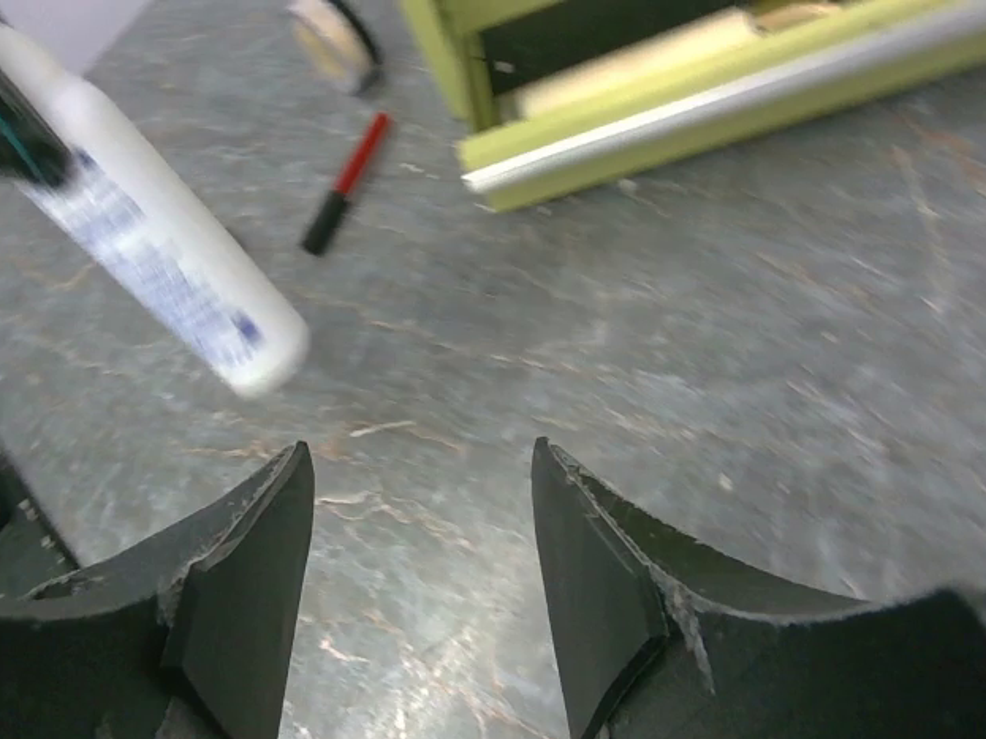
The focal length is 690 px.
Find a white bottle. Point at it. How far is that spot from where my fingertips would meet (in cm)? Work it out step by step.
Where the fingertips would meet: at (421, 459), depth ≈ 15.0 cm
White bottle: at (127, 209), depth ≈ 23.9 cm
Ahead = object depth − fingertip depth = 23.9 − 15.0 = 8.9 cm
Right of the fingertips ≈ -10.4 cm
Down from the fingertips ≈ -7.7 cm
Distance = √(ahead² + right² + down²) = √(8.9² + (-10.4)² + (-7.7)²) = 15.7 cm
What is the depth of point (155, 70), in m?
0.563
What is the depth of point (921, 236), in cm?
27.8
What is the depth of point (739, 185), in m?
0.319
